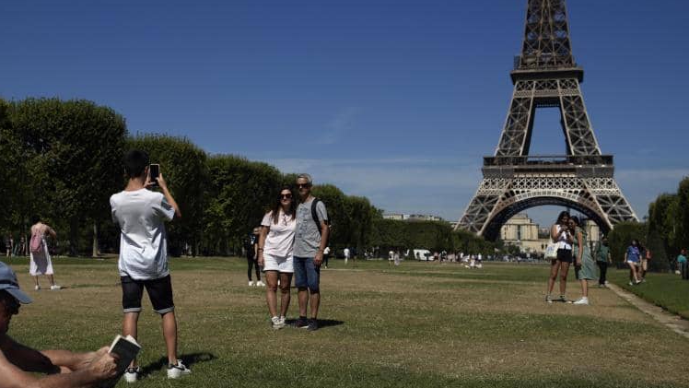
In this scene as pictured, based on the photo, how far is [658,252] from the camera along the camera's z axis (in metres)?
51.8

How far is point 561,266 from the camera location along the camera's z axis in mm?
19998

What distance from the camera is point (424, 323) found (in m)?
13.0

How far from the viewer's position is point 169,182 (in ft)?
186

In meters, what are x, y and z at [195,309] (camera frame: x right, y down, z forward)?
(-2.81, 2.17, 14.94)

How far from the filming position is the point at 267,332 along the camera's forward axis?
11200 mm

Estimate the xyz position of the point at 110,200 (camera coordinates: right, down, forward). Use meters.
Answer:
(-2.23, 0.06, 7.52)

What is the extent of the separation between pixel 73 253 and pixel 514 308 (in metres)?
42.6

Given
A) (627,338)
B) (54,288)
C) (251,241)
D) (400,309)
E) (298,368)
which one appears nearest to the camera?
(298,368)

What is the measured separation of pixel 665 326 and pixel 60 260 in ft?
133

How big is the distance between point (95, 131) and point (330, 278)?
24.5 meters

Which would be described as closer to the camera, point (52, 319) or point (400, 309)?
point (52, 319)

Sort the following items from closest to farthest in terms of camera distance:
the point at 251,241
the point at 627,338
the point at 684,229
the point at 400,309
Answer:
the point at 627,338, the point at 400,309, the point at 251,241, the point at 684,229

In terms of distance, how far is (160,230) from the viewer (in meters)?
7.54

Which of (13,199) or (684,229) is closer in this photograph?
(13,199)

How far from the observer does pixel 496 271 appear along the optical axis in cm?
5538

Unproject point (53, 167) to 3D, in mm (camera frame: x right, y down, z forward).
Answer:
(-18145, -1677, 49073)

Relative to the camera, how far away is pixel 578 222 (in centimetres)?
2094

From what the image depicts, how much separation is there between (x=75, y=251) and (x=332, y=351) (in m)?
47.3

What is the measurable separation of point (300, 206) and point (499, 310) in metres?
6.54

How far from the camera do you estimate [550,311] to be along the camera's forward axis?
53.6 ft

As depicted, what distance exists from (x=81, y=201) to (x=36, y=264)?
101 ft

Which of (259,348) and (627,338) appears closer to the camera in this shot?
(259,348)
